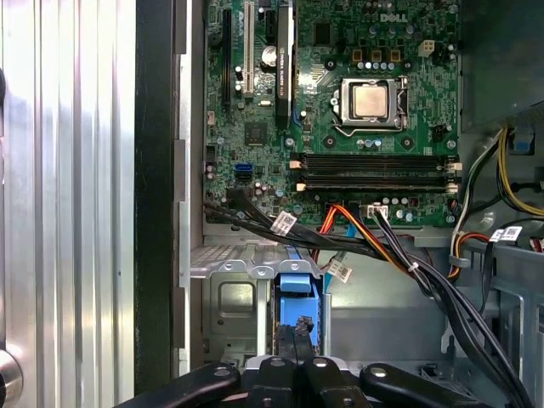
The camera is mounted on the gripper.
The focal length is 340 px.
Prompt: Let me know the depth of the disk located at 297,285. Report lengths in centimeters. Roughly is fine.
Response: About 18 centimeters.

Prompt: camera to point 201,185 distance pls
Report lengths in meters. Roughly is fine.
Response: Maybe 0.32 meters.

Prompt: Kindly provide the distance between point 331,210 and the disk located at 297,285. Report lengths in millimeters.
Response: roughly 125 millimeters

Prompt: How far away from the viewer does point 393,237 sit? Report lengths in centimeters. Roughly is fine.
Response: It's roughly 28 centimeters from the lens.

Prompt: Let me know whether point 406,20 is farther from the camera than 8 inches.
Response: Yep.

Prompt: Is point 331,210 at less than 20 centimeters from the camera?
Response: Nope.

